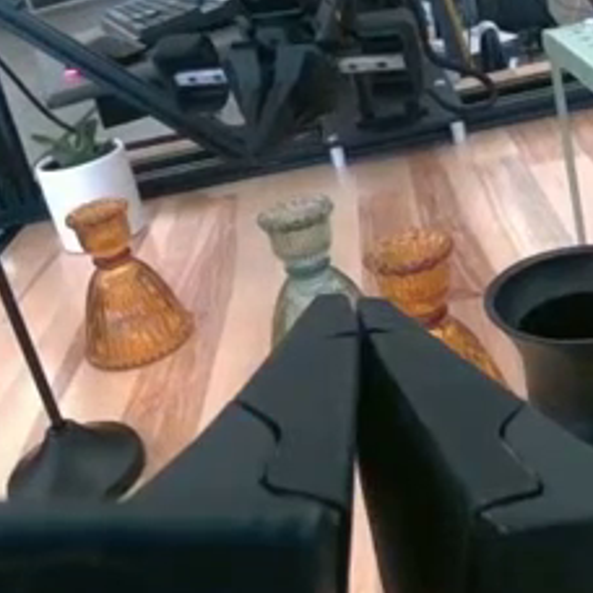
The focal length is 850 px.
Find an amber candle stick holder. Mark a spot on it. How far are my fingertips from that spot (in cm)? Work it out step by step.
Where the fingertips would meet: at (356, 332), depth ≈ 10.9 cm
Amber candle stick holder: at (136, 321), depth ≈ 49.8 cm
Ahead = object depth − fingertip depth = 49.8 − 10.9 = 38.9 cm
Right of the fingertips ≈ -9.1 cm
Down from the fingertips ≈ 5.9 cm
Total distance = √(ahead² + right² + down²) = √(38.9² + (-9.1)² + 5.9²) = 40.4 cm
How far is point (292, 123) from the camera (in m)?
0.596
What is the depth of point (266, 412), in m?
0.073
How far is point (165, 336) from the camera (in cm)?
50.0
